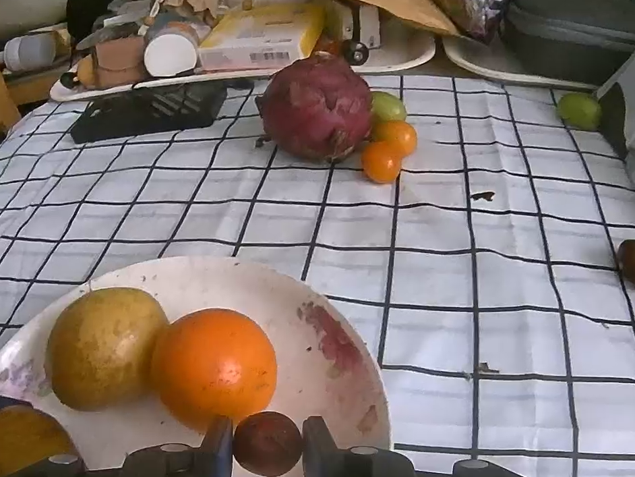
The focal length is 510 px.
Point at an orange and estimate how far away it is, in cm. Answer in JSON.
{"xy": [215, 367], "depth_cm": 19.2}
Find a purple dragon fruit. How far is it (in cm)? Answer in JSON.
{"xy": [318, 107], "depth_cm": 30.5}
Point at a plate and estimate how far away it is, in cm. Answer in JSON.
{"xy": [342, 377], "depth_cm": 21.3}
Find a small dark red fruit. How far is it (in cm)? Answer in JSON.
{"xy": [267, 444], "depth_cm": 12.7}
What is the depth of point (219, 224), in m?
0.33
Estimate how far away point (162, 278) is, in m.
0.26
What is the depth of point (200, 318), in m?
0.20
